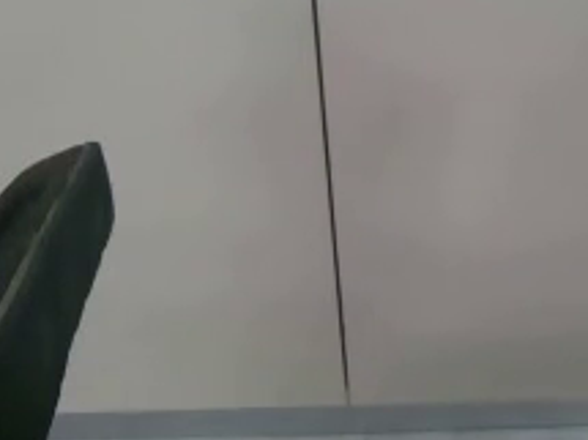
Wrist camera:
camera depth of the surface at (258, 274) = 26.8 inches.
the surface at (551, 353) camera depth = 28.7 inches.
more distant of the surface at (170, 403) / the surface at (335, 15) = The surface at (170, 403).
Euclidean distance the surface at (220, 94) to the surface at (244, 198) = 3.4 inches.
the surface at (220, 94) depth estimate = 22.7 inches.
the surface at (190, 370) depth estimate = 29.9 inches.
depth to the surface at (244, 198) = 24.9 inches.
